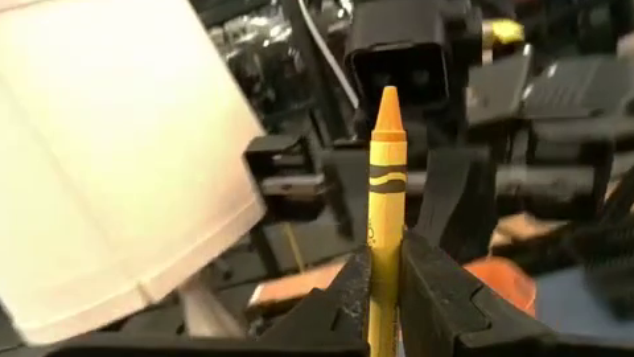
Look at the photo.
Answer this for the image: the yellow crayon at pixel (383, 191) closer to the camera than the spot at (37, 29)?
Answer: Yes
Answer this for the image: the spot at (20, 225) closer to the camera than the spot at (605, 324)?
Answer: Yes
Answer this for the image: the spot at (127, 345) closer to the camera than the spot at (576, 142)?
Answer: Yes
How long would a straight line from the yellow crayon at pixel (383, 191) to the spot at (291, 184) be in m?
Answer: 0.156m
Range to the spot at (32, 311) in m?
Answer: 0.284m
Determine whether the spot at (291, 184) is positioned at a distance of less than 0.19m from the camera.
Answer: No
